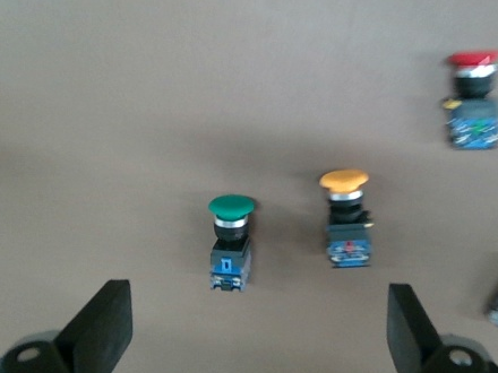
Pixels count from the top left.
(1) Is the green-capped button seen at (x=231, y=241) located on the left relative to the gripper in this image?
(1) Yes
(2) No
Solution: (1)
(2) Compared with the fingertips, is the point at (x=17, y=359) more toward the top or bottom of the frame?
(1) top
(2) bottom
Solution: (2)
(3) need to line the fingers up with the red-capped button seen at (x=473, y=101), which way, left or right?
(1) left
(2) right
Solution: (2)
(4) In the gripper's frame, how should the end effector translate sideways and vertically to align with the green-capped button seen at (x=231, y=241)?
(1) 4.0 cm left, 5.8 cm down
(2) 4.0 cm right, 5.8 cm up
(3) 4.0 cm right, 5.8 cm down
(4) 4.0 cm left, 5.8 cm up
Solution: (1)
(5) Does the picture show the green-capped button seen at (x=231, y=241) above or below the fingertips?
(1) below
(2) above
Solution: (2)
